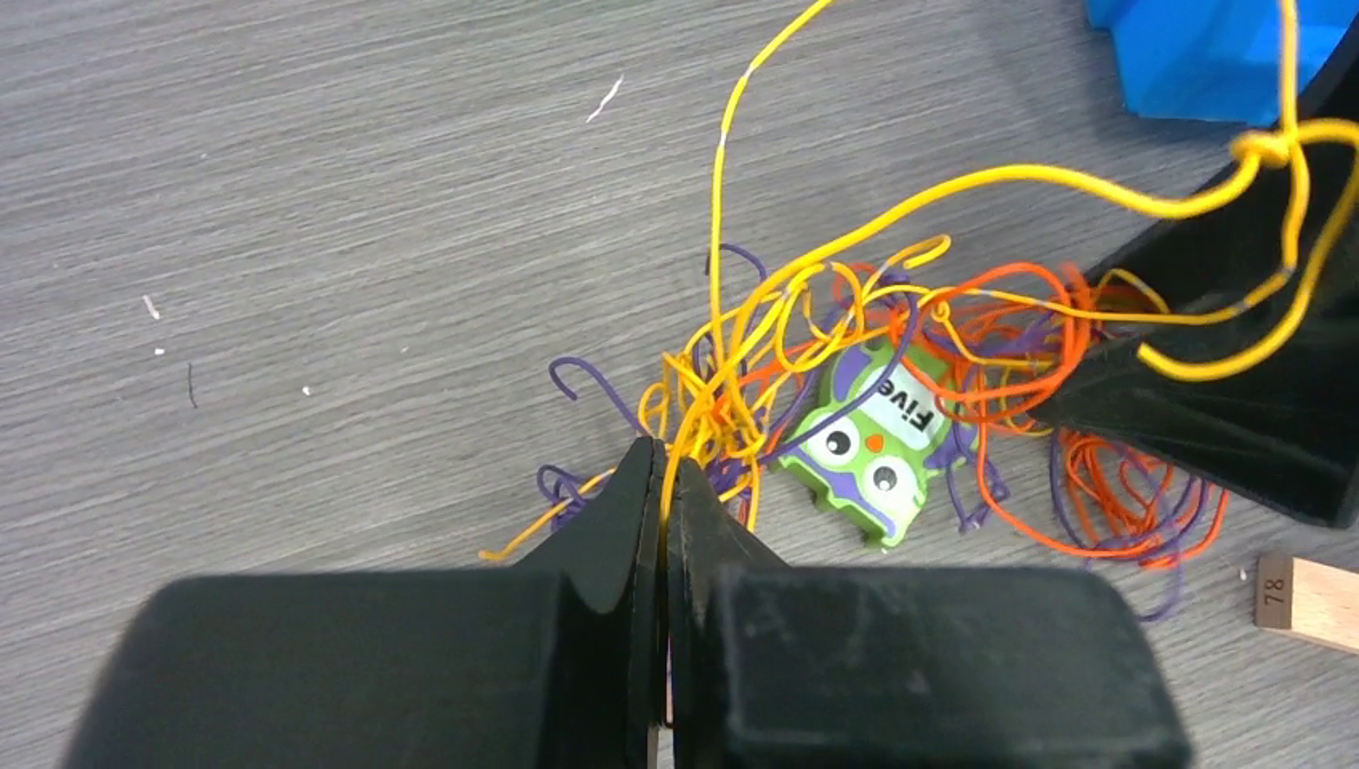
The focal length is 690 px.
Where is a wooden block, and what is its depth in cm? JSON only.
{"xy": [1305, 591], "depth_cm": 22.5}
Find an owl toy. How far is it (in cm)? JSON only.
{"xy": [871, 457], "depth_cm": 22.6}
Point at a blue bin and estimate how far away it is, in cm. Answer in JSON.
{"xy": [1196, 47], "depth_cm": 23.5}
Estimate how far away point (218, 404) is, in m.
0.241
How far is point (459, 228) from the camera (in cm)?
26.2
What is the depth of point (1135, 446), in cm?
20.7
